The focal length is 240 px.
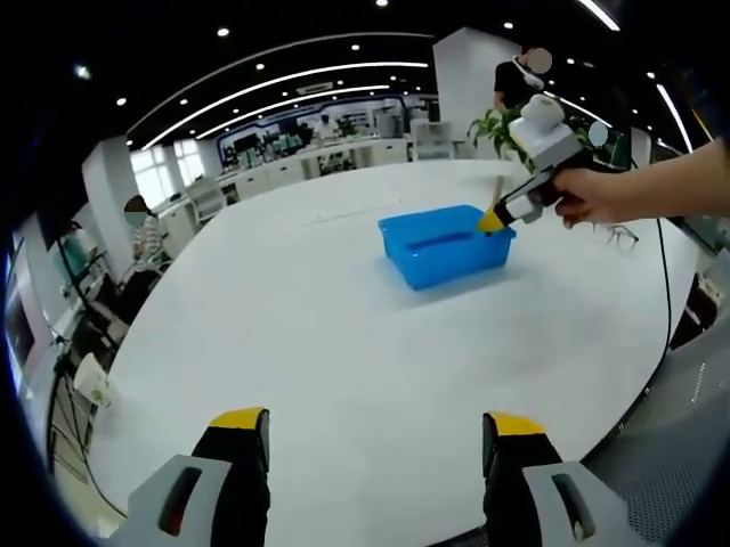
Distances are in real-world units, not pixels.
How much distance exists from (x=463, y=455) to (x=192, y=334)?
37.1 centimetres

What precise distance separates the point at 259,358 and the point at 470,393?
0.217 meters

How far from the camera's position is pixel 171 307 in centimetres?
34.1

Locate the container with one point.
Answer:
[444, 245]

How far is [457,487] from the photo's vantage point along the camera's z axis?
0.126m

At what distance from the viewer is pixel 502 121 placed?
500mm

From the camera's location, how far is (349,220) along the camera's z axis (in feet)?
1.615

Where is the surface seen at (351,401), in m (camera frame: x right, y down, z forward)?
(-0.022, 0.090, 0.193)

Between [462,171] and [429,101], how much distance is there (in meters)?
5.211

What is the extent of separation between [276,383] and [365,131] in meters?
5.470

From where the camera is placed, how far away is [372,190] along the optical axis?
0.657 m

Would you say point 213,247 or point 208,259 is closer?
point 208,259

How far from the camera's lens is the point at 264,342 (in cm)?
25.6

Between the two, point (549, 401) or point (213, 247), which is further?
point (213, 247)

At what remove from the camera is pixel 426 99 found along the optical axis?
403.5 centimetres

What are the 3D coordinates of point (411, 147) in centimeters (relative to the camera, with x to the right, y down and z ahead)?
(38.5, -173.9, 239.2)

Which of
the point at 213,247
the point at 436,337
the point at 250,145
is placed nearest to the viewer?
the point at 436,337

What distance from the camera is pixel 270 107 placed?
12.304 feet
